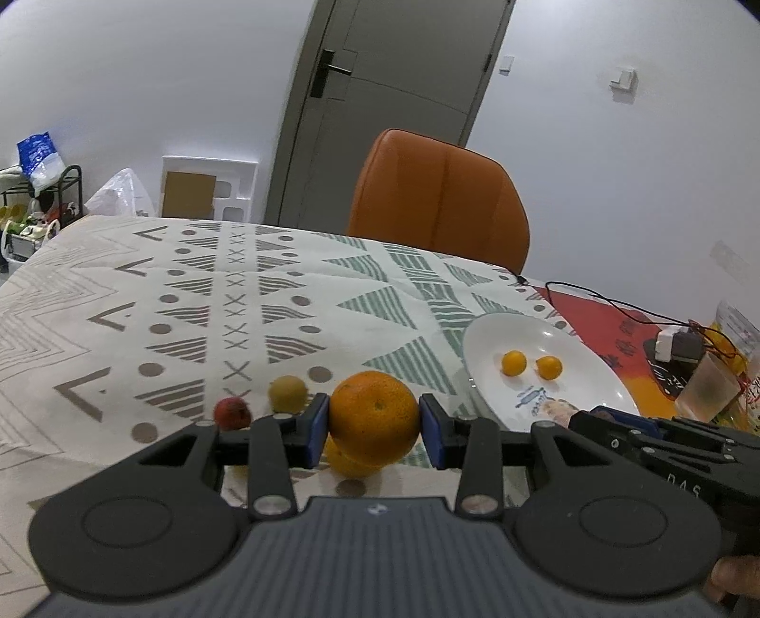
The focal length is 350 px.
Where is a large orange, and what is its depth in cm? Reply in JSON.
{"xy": [373, 408], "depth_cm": 12.9}
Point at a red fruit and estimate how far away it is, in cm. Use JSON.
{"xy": [231, 410], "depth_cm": 19.2}
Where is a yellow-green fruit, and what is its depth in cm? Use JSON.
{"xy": [289, 391], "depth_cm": 21.8}
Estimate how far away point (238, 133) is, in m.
1.332
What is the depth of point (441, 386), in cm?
28.9
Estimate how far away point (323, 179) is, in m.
1.564
